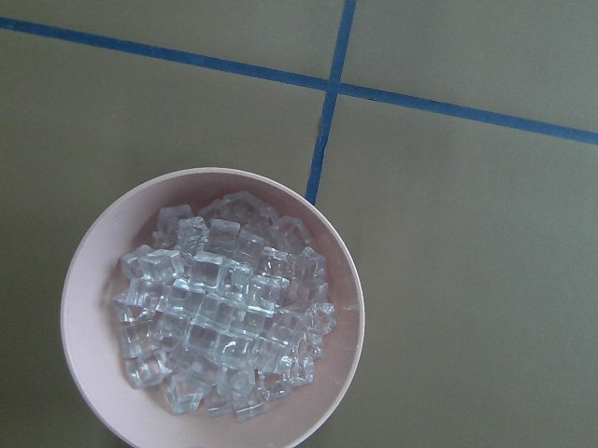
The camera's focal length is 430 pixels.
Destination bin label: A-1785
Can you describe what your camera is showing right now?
A pale pink bowl filled with clear, ice-like cubes sits on a grey-brown tiled surface with blue lines between the tiles.
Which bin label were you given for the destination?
The destination bin label is A-1785.
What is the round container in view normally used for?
Holding food or small items
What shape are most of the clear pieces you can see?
Roughly cube-shaped
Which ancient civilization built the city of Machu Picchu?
The Inca
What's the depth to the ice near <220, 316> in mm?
Roughly 323 mm.
